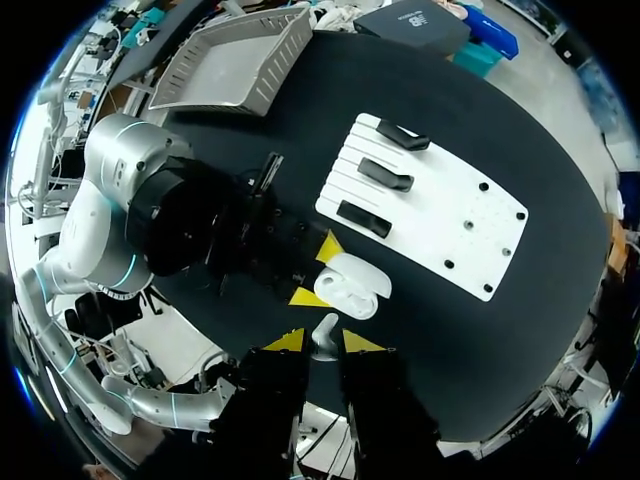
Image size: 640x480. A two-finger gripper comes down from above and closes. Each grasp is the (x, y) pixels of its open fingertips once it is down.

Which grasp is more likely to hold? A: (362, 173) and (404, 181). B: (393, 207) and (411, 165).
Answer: B

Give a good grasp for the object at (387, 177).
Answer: [[377, 192], [391, 163]]

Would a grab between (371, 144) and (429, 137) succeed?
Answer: No

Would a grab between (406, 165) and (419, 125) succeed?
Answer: Yes

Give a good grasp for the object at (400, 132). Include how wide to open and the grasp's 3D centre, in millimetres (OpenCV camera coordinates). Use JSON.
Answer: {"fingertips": [[395, 151], [407, 127]], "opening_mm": 42, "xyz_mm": [101, -146, 235]}

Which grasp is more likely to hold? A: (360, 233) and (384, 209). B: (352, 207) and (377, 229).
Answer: A

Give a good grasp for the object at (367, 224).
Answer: [[357, 232], [371, 203]]

